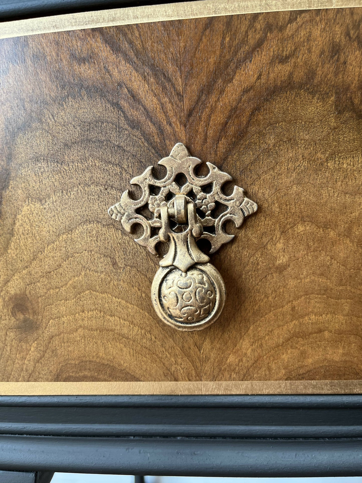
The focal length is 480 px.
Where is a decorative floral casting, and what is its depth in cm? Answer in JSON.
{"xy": [201, 201], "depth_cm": 21.0}
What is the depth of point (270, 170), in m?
0.21
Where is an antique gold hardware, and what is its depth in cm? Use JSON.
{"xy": [189, 216], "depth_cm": 20.3}
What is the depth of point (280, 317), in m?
0.22
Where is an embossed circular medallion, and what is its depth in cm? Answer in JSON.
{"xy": [189, 296], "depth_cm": 20.1}
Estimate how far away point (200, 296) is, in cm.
20.1
